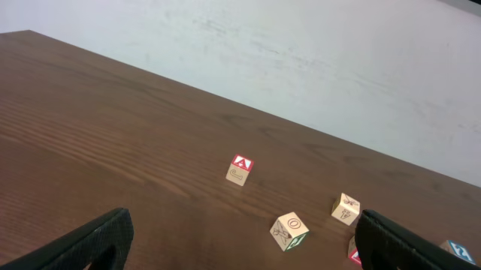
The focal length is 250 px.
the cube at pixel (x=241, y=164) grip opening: 2.8 cm
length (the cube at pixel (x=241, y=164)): 4.1 cm
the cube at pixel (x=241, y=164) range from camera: 36.2 cm
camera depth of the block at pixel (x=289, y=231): 28.5 cm
